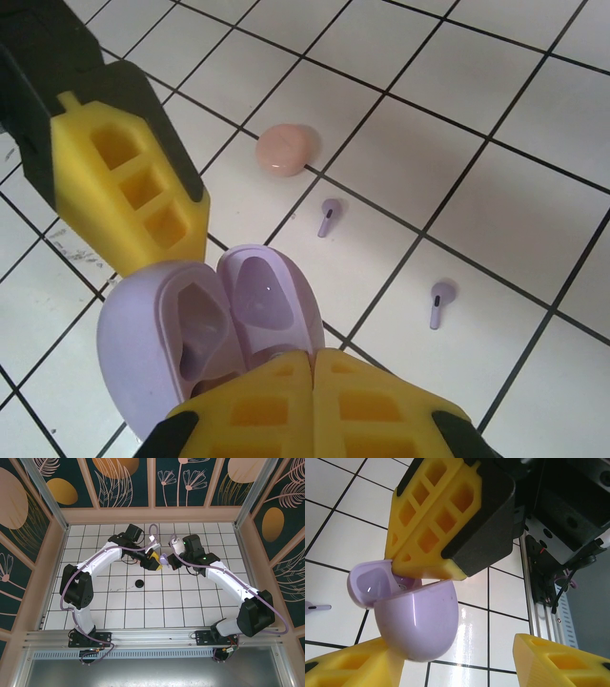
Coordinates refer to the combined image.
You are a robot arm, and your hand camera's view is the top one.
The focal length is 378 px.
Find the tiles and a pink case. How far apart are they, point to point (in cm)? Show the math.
Tiles: pixel (495, 86), depth: about 32.4 cm
Pink case: pixel (285, 149), depth: about 32.4 cm
Offset across the image: about 19.0 cm
Depth offset = 32.4 - 32.4 = 0.0 cm
Total distance = sqrt(offset across the image^2 + depth offset^2) = sqrt(19.0^2 + 0.0^2) = 19.0 cm
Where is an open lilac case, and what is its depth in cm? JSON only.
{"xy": [205, 323], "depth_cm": 8.5}
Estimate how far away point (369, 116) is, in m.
0.342
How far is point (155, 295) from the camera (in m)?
0.073
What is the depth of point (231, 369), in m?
0.087
